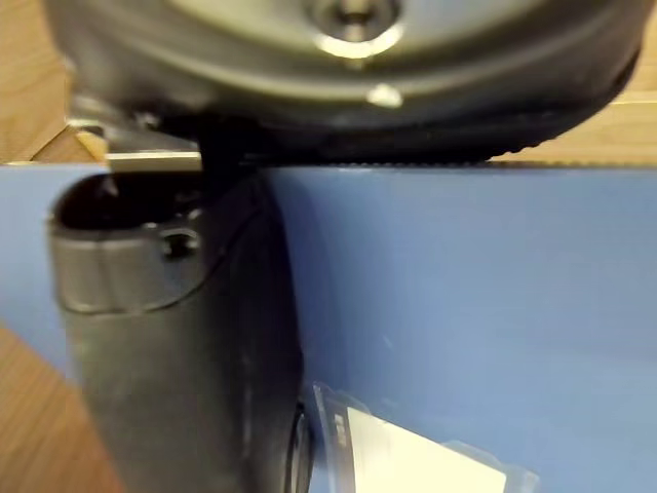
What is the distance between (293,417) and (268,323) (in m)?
0.032

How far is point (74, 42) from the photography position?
0.055 meters

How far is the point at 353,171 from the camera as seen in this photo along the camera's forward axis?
5.9 cm

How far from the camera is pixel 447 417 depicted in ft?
0.278

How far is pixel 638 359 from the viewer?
0.198ft

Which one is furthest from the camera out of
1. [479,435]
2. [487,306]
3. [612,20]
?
[479,435]

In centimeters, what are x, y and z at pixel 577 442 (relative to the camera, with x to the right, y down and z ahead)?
(5.8, 4.6, 7.5)

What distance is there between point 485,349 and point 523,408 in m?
0.022

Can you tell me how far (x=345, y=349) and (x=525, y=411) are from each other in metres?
0.046

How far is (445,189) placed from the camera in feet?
0.179

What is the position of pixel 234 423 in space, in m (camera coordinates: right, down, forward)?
(-0.020, 0.033, 0.061)

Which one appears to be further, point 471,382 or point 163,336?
point 471,382

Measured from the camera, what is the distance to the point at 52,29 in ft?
0.179

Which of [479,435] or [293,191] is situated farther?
[479,435]

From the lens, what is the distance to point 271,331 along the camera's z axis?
69 mm

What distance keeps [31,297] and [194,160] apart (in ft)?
0.358

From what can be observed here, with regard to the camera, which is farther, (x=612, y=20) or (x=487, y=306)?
(x=487, y=306)

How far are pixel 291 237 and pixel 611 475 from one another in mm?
96

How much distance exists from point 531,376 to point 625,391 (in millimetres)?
18

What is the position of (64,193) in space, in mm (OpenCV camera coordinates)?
(-49, -11, 56)

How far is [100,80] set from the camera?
5.9 cm

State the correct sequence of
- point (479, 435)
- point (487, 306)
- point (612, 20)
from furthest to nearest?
point (479, 435) → point (487, 306) → point (612, 20)

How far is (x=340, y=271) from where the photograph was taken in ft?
0.234
